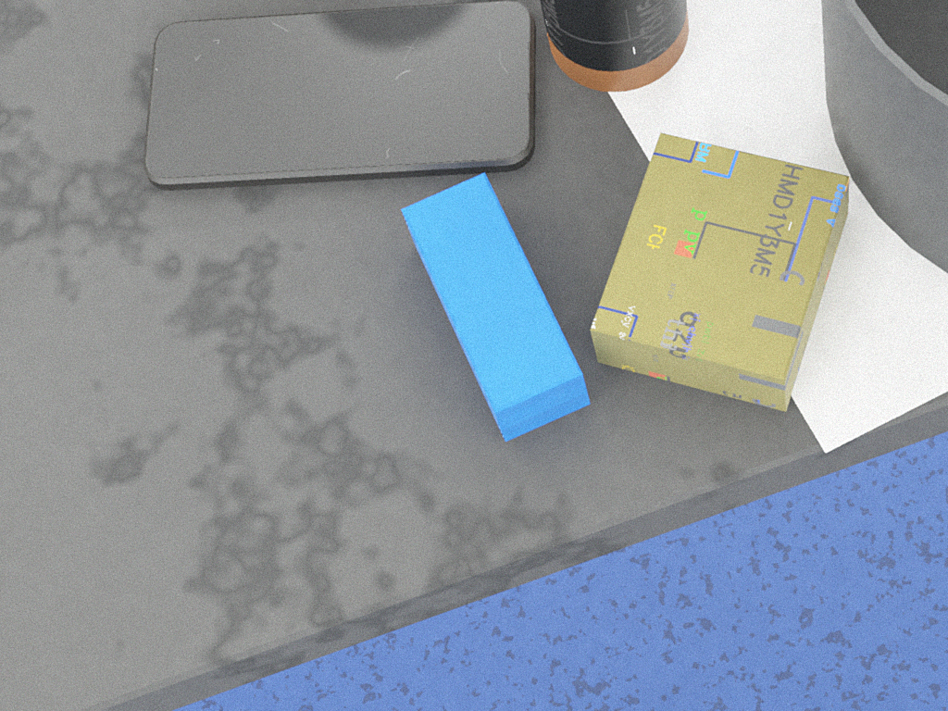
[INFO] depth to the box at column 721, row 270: 73 cm
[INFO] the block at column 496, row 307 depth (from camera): 74 cm
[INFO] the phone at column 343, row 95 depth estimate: 81 cm
